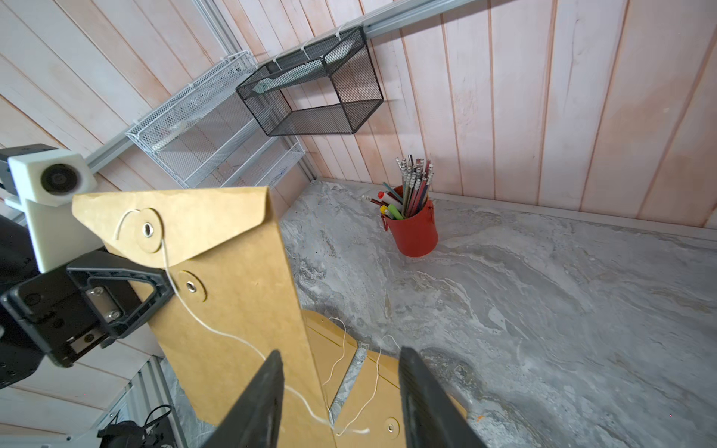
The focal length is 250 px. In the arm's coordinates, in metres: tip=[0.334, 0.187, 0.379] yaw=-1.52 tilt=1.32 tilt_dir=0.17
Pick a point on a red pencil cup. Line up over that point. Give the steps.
Red pencil cup: pixel (414, 232)
Where the gripper would land: below the image
Gap right in the image ≈ 0.020 m
Gap up in the image ≈ 0.316 m
Image right, in the arm's axes = (cos(yaw), sin(yaw)) = (cos(-1.52), sin(-1.52)) = (0.051, -0.999)
Image up, in the arm's axes = (-sin(yaw), cos(yaw)) = (0.999, 0.051)
Move = gap right × image right + gap up × image up = 0.020 × (0.051, -0.999) + 0.316 × (0.999, 0.051) = (0.317, -0.004) m
Goal = tip + move = (0.334, 0.187) + (0.317, -0.004) = (0.651, 0.183) m
Distance to move = √(0.317² + (-0.004)²) = 0.317 m
Lined up already (within 0.02 m)? 0.317 ≥ 0.02, so no
